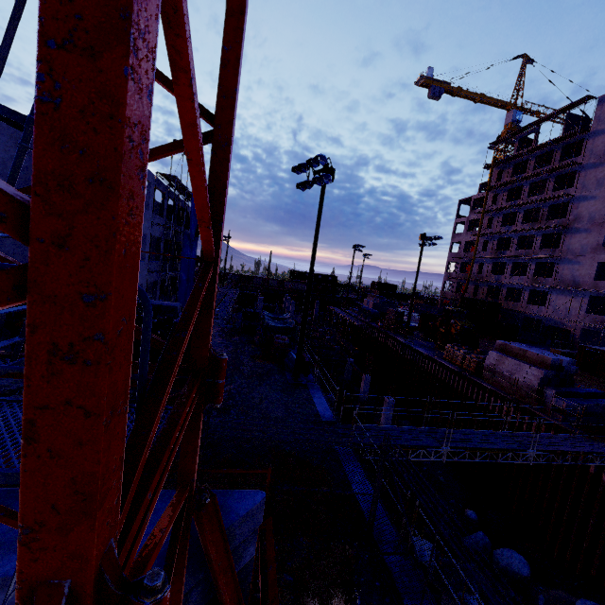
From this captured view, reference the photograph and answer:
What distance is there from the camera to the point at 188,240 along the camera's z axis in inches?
1242

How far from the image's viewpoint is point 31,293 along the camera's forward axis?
27.4 inches

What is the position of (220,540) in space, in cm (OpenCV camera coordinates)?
(-105, 305, 388)

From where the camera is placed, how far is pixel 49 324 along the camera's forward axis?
0.71 m

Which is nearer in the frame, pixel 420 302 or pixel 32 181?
pixel 32 181

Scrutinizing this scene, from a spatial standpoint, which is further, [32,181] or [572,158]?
[572,158]

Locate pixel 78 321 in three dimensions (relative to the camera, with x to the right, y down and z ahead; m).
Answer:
(-0.53, 0.05, 0.72)

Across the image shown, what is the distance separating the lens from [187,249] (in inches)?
1244

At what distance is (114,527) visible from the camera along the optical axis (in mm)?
947

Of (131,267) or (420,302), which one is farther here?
(420,302)

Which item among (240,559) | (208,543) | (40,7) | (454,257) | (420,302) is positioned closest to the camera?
(40,7)

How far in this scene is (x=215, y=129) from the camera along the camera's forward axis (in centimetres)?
282

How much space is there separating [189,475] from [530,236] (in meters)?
60.6

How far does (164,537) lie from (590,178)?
54257 mm

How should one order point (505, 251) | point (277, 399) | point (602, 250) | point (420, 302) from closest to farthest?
1. point (277, 399)
2. point (602, 250)
3. point (505, 251)
4. point (420, 302)

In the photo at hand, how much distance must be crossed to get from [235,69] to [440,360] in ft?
88.2

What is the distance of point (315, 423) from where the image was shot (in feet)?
40.4

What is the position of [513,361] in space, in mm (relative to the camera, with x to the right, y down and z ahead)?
(13423, 3754, 19219)

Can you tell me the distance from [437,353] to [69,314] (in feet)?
93.8

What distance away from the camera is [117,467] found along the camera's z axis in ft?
2.98

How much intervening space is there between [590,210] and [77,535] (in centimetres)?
5286

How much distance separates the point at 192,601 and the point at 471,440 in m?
12.2

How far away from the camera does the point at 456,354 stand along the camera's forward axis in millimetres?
24766
